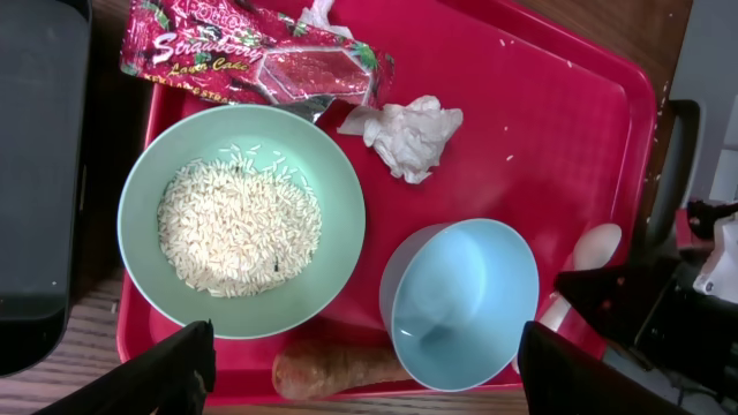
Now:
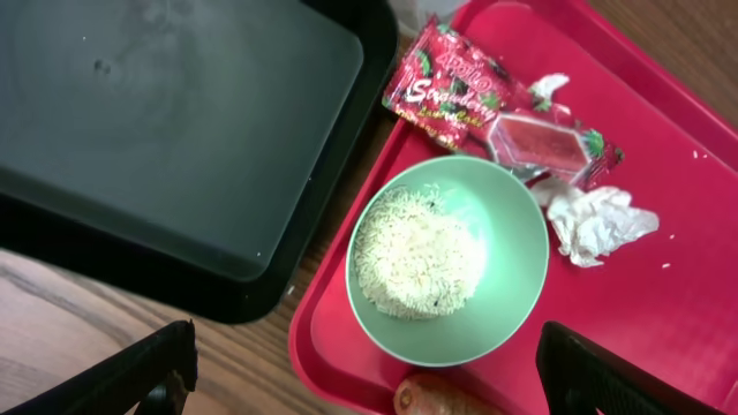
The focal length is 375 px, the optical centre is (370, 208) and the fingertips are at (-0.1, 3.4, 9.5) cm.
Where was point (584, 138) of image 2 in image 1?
[353, 53]
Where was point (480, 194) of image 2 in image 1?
[283, 142]
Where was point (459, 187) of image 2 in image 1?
[262, 141]
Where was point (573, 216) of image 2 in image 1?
[390, 135]
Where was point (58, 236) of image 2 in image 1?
out of view
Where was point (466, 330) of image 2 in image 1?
[320, 281]
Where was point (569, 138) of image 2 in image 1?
[340, 58]
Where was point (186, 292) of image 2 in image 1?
out of view
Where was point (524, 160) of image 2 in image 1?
[303, 93]
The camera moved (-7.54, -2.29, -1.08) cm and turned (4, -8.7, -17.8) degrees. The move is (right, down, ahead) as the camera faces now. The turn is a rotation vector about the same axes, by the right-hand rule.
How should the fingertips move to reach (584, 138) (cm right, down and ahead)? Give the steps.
In image 1: (353, 53)
Lens distortion: small
With the camera's turn undone = (353, 53) rotated by (-4, 8.7, 17.8) degrees = (453, 91)
Disparity in x = 453 - 584 = -131 px
Pixels from centre = 453 - 370 = 83 px
Depth = (focal length × move right - pixels from centre × move ahead) / disparity = (375 × (-7.54) - 83 × (-1.08)) / (-131) = (-2827.5 - (-89.64)) / (-131) = -2737.86 / (-131) = 20.9 cm
Right of the camera = (x - centre x) × depth / focal length = (584 - 370) × 20.9 / 375 = 11.9 cm
Down from the camera = (y - centre y) × depth / focal length = (138 - 208) × 20.9 / 375 = -3.9 cm
Offset = (right, down, depth) - fingertips = (11.9, -3.9, 20.9) - (-0.1, 3.4, 9.5) = (12.0, -7.3, 11.4) cm
Between the fingers? no
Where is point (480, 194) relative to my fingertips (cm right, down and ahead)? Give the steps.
In image 1: (283, 142)
Lens distortion: small
With the camera's turn undone = (283, 142) rotated by (-4, 8.7, 17.8) degrees = (361, 155)
Disparity in x = 361 - 480 = -119 px
Pixels from centre = 361 - 370 = -9 px
Depth = (focal length × move right - pixels from centre × move ahead) / disparity = (375 × (-7.54) - (-9) × (-1.08)) / (-119) = (-2827.5 - 9.72) / (-119) = -2837.22 / (-119) = 23.8 cm
Right of the camera = (x - centre x) × depth / focal length = (480 - 370) × 23.8 / 375 = 7.0 cm
Down from the camera = (y - centre y) × depth / focal length = (194 - 208) × 23.8 / 375 = -0.9 cm
Offset = (right, down, depth) - fingertips = (7.0, -0.9, 23.8) - (-0.1, 3.4, 9.5) = (7.1, -4.3, 14.3) cm
Between the fingers? no
